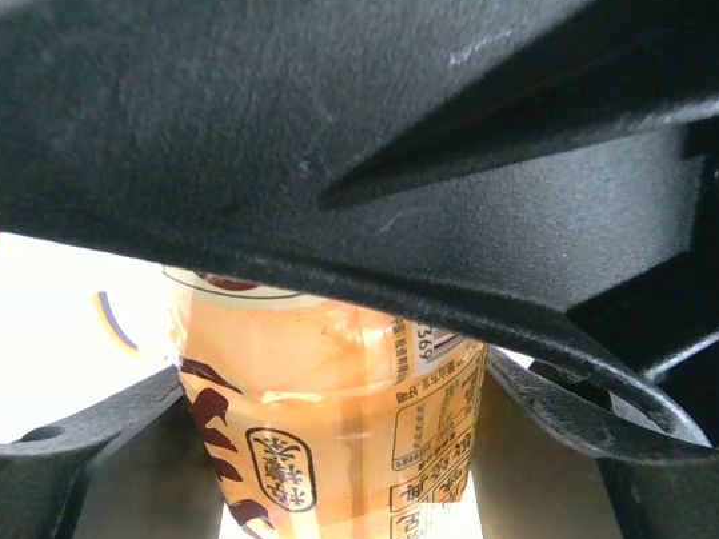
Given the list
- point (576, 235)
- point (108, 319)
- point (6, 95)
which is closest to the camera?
point (6, 95)

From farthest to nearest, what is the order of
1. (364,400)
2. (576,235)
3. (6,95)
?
1. (364,400)
2. (576,235)
3. (6,95)

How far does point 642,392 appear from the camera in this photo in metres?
0.070

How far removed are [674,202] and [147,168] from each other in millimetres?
62

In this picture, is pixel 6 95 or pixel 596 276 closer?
pixel 6 95

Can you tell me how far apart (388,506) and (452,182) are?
0.072m

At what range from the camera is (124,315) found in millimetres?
707

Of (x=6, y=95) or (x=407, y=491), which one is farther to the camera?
(x=407, y=491)

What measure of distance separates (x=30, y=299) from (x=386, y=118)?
767 mm

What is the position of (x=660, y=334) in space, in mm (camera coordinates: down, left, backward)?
(9, -42, -72)

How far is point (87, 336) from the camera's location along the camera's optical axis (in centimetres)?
69.9

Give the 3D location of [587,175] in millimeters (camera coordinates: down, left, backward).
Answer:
(-11, -26, -60)

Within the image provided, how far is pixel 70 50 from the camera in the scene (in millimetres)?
39

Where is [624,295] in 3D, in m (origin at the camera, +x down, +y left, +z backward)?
(0.004, -0.036, -0.071)

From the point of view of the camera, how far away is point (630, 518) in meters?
0.033

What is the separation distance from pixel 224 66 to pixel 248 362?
48mm

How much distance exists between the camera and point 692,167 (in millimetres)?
65

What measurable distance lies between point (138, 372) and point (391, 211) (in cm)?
74.8

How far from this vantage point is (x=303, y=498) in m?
0.096

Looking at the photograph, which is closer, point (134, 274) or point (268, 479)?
point (268, 479)

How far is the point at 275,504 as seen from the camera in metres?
0.097

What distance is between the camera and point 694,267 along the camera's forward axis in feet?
0.239

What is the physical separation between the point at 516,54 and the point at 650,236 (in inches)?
1.32
